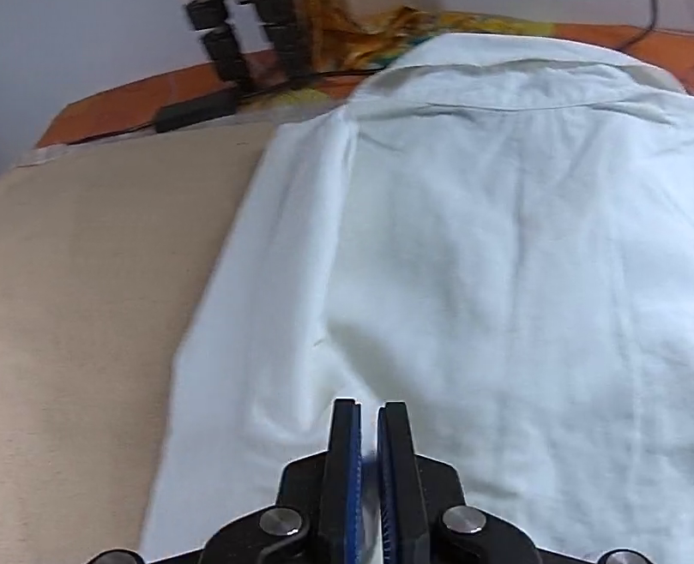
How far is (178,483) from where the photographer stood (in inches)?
7.47

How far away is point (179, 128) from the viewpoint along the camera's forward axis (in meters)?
0.357

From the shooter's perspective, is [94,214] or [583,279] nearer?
[583,279]

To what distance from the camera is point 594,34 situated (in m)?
0.290

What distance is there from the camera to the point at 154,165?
0.328 m

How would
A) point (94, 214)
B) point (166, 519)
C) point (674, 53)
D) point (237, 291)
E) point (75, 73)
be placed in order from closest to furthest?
point (166, 519), point (237, 291), point (674, 53), point (94, 214), point (75, 73)

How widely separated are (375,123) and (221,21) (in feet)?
0.464

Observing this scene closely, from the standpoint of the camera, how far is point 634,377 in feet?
0.536

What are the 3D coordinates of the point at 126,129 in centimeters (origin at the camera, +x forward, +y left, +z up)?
(38.1, 17.4, 12.1)

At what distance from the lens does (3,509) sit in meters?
0.218

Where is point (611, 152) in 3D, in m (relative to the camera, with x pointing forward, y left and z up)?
(0.214, -0.119, 0.059)

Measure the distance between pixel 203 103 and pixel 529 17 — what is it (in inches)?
9.18

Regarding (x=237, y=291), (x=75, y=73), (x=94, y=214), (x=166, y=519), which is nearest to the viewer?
(x=166, y=519)

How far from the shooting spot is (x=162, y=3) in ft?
1.145

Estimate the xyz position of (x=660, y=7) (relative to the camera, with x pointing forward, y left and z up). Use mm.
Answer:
(265, -202, 179)

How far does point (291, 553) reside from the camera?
7.2 cm

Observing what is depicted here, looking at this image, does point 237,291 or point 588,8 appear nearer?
point 237,291

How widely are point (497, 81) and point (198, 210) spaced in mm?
177

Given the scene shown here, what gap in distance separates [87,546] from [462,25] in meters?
0.367

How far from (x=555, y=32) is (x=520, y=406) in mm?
255

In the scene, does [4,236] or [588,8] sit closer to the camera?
[588,8]

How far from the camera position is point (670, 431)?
0.150 metres

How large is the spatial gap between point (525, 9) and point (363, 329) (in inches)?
9.87
